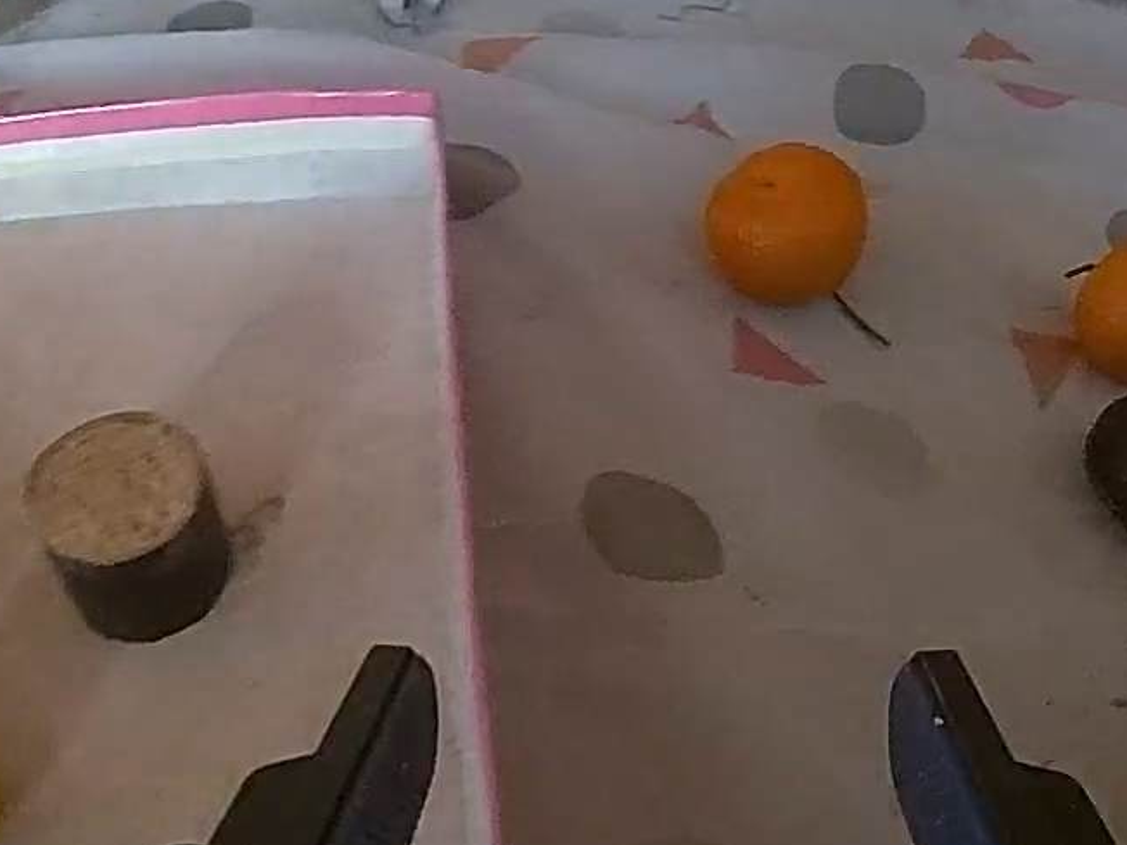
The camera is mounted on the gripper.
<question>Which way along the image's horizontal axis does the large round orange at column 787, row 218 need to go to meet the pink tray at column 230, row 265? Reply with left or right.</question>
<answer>left</answer>
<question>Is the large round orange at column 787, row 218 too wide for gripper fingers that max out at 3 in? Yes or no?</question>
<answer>No</answer>
